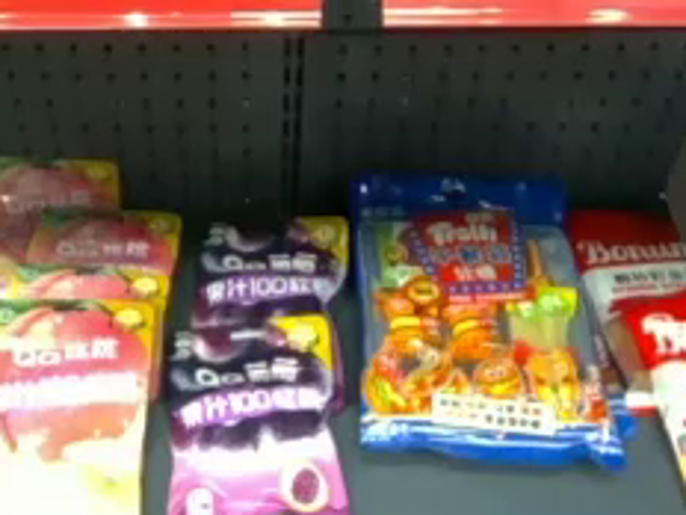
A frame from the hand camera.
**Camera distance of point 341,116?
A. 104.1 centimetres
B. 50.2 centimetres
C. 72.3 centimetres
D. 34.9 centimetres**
C. 72.3 centimetres

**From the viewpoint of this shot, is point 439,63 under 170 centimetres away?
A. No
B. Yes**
B. Yes

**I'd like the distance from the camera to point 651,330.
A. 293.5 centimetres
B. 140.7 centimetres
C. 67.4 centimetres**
C. 67.4 centimetres

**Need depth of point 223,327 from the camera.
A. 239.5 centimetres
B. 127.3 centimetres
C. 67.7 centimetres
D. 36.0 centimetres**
C. 67.7 centimetres

